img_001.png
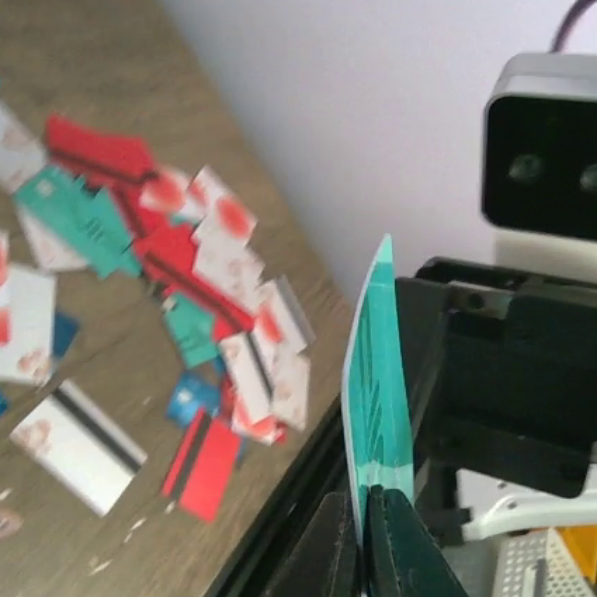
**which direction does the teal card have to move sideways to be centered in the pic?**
Right

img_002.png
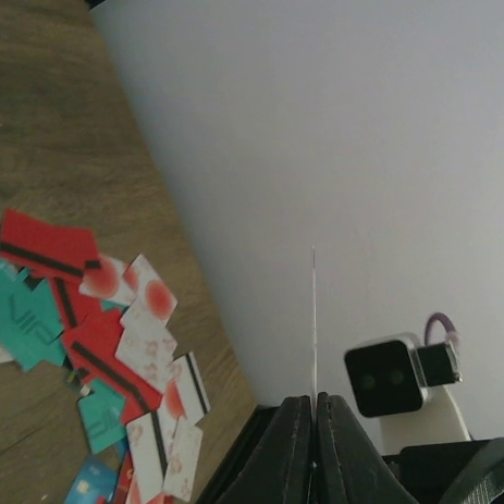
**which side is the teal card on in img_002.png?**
Left

